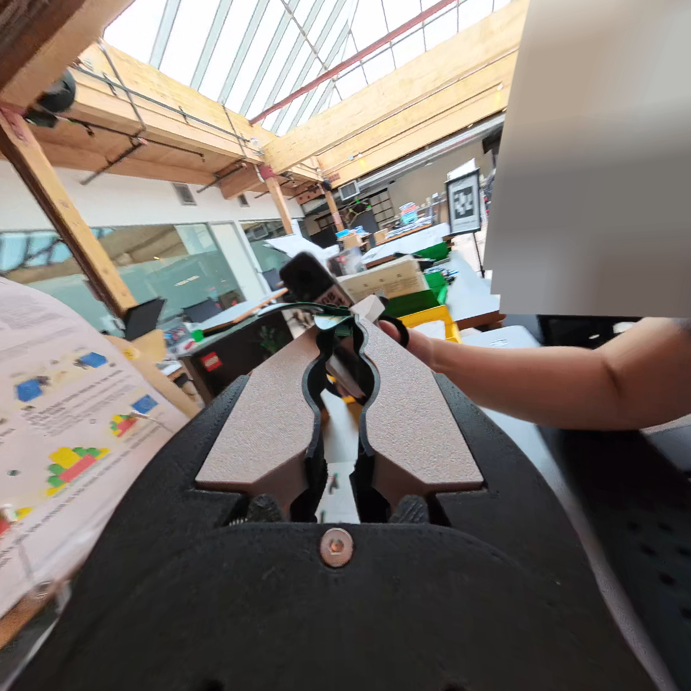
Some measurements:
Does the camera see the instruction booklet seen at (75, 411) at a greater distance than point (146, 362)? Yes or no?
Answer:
No
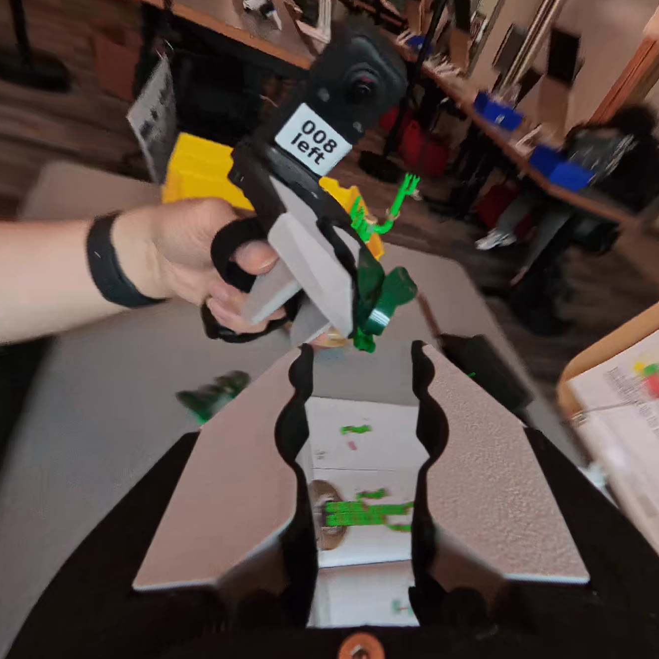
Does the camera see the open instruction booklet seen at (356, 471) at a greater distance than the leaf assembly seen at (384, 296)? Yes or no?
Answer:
Yes
